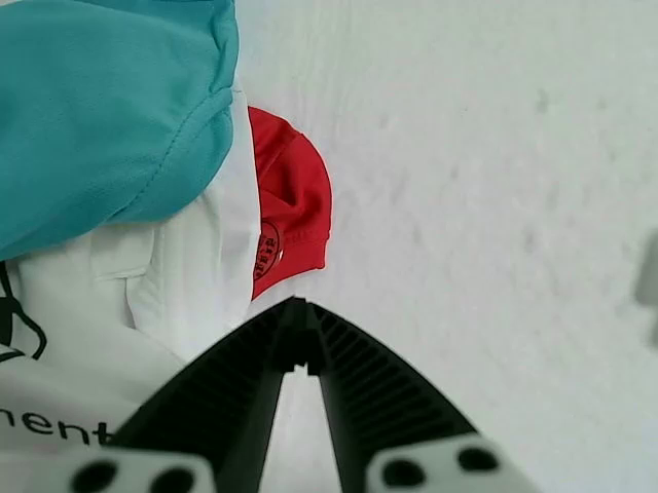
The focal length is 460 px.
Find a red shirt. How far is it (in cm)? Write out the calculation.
Position in the image: (299, 205)
Edge pixels: (289, 123), (292, 276)
Size in the image = √((292 - 289)² + (276 - 123)²) = 153 px
Real size ≈ 7.6 cm
Depth = focal length × real size / size in the image = 460 × 7.6 / 153 = 22.8 cm
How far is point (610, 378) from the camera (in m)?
0.228
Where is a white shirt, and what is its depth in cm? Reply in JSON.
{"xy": [166, 278], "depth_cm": 20.4}
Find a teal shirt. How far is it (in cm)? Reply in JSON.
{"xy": [104, 114], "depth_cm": 17.2}
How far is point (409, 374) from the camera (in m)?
0.098
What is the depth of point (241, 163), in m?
0.217
